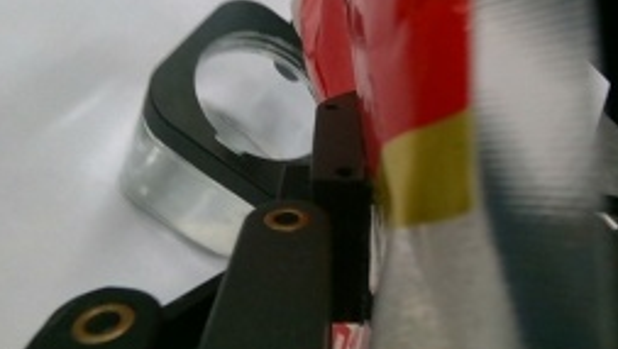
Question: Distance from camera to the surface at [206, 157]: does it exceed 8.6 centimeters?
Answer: yes

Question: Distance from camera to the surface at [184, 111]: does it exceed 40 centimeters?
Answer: no

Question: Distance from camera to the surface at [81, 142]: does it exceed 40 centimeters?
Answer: no

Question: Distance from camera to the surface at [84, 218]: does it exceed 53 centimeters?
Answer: no

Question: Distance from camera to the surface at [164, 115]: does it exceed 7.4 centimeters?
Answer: yes

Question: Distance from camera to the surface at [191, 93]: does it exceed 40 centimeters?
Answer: no

